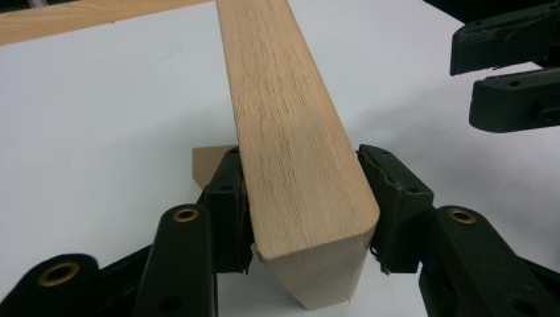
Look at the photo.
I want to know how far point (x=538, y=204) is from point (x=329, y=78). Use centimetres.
Estimated: 20.5 centimetres.
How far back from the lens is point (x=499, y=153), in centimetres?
Somewhere near 25.7 centimetres.
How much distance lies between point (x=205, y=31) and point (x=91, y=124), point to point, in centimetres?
It comes to 15.7 centimetres.
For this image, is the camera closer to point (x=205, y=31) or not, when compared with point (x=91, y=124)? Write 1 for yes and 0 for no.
0
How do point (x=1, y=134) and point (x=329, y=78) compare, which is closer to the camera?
point (x=1, y=134)
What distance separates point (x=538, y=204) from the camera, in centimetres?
22.9 centimetres from the camera.
